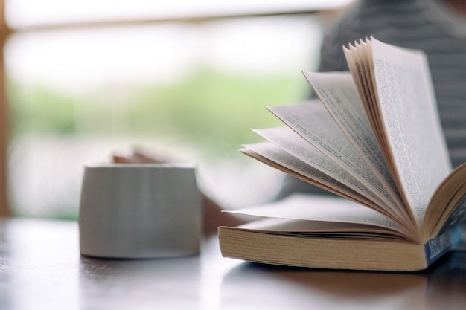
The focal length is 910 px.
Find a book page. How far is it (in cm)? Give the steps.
Pixel: (410, 122)
Edge pixels: (394, 46), (419, 224)
Size in the image = sqrt((419 - 394)^2 + (224 - 46)^2) = 180 px
Physical size: about 11.2 cm
Depth = focal length * physical size / size in the image = 910 * 11.2 / 180 = 56.6 cm
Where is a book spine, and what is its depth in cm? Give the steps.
Pixel: (442, 244)
Edge pixels: (426, 257), (461, 229)
Size in the image = sqrt((461 - 426)^2 + (257 - 229)^2) = 45 px
Physical size: about 2.7 cm
Depth = focal length * physical size / size in the image = 910 * 2.7 / 45 = 54.6 cm
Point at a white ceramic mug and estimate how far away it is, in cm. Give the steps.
Pixel: (140, 211)
Edge pixels: (79, 212), (201, 210)
Size in the image = sqrt((201 - 79)^2 + (212 - 210)^2) = 122 px
Physical size: about 7.4 cm
Depth = focal length * physical size / size in the image = 910 * 7.4 / 122 = 55.2 cm
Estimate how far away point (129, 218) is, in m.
0.544
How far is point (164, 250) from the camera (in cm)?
55.3
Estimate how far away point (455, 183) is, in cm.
50.9
